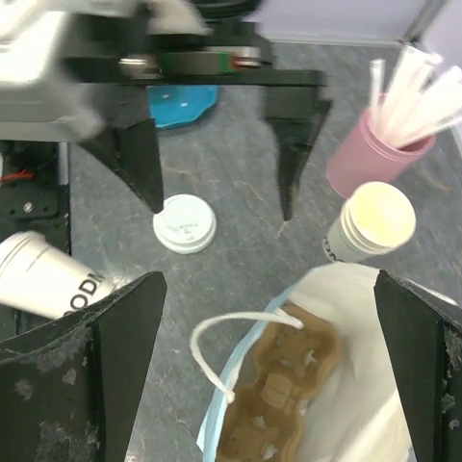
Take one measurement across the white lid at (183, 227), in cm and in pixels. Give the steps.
True span ≈ 8.6 cm
Edges: (169, 247), (203, 200)
Apparent span = √((203 − 169)² + (247 − 200)²) = 58 px
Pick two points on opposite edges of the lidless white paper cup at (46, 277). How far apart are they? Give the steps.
True span ≈ 7.6 cm
Edges: (24, 310), (63, 253)
Apparent span = √((63 − 24)² + (310 − 253)²) = 69 px
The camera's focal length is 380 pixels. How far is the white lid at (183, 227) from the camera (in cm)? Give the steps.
Distance = focal length × true span / apparent span = 380 × 8.6 / 58 = 56.3 cm
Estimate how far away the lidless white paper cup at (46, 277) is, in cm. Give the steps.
Distance = focal length × true span / apparent span = 380 × 7.6 / 69 = 41.9 cm
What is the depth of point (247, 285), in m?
0.55
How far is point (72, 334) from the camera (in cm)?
8.8
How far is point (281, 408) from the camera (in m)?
0.46
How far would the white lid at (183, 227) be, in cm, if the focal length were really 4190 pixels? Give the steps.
Distance = focal length × true span / apparent span = 4190 × 8.6 / 58 = 621.3 cm
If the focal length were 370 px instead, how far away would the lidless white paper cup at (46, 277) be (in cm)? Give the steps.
Distance = focal length × true span / apparent span = 370 × 7.6 / 69 = 40.8 cm
